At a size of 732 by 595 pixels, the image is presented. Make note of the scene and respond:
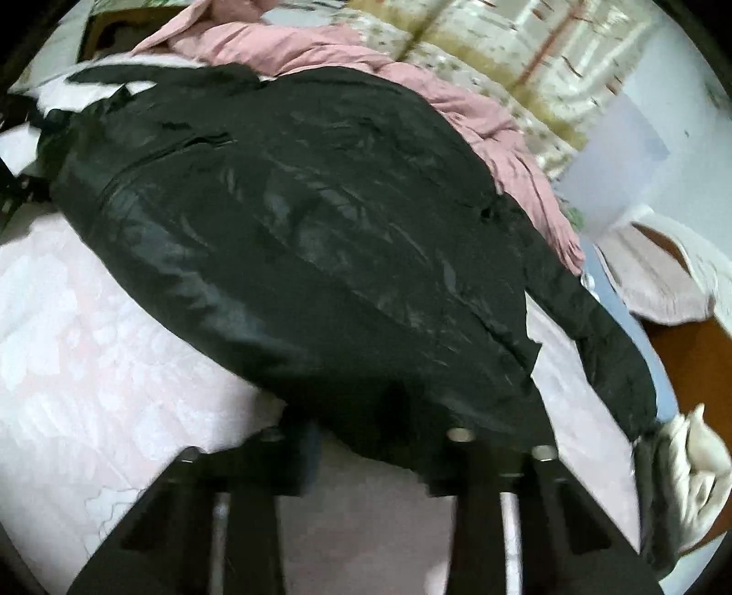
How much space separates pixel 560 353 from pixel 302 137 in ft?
1.398

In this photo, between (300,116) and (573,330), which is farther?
(573,330)

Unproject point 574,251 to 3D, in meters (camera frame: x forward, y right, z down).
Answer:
(0.467, 0.445, -0.120)

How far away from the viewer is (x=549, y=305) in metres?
0.356

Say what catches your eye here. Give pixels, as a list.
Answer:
- floral quilt (481, 60)
- blue cloth (637, 331)
- crumpled pink garment (320, 51)
- wooden floor (686, 357)

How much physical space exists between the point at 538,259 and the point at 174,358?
1.646 feet

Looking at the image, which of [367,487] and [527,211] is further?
[527,211]

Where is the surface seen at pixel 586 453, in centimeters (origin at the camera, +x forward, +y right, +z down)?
(21.4, 25.4, 16.6)

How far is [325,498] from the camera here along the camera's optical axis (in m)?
0.102

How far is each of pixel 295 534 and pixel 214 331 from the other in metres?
0.095

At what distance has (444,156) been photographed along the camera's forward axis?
0.384m

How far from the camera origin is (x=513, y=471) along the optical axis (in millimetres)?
62

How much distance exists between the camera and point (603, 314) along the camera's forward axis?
375 mm

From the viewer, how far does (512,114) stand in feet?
2.797

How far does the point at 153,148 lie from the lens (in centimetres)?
15.8

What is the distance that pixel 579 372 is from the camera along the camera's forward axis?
31.0cm

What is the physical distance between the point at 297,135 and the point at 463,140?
0.283 metres

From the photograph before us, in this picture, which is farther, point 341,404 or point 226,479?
point 341,404
